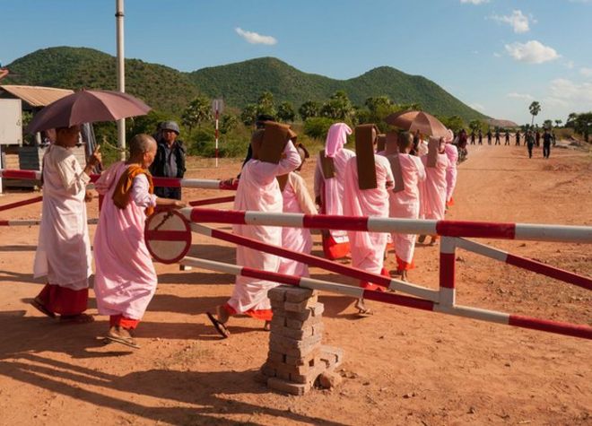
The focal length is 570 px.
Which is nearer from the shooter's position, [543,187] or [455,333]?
[455,333]

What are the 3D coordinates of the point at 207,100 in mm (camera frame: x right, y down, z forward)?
(-11649, -14783, 75500)

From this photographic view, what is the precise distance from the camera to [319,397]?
145 inches

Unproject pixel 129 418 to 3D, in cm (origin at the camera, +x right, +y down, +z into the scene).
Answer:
(-100, 124, 345)

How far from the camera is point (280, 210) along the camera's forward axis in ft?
16.9

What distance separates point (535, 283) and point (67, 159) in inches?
206

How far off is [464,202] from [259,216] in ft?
38.7

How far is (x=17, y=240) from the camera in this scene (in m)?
8.94

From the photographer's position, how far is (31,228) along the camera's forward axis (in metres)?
9.91

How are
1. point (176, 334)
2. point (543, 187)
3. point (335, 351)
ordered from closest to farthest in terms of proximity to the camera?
point (335, 351) < point (176, 334) < point (543, 187)

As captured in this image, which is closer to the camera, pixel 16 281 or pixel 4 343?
pixel 4 343

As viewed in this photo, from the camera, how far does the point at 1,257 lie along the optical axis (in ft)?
25.5

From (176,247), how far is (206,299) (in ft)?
6.86

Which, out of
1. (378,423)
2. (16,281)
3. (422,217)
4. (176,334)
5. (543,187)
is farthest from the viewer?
(543,187)

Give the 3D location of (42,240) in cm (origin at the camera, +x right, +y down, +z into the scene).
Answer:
(-220, 24, 497)

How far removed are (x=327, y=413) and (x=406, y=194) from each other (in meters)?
4.08

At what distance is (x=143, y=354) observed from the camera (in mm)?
4434

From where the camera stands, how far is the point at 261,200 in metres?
4.87

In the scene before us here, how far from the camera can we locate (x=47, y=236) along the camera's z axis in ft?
16.2

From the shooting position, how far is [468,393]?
3779 millimetres

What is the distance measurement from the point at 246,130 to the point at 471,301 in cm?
4935

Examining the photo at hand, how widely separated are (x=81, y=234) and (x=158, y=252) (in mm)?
1243

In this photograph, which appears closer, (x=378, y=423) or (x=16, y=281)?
(x=378, y=423)
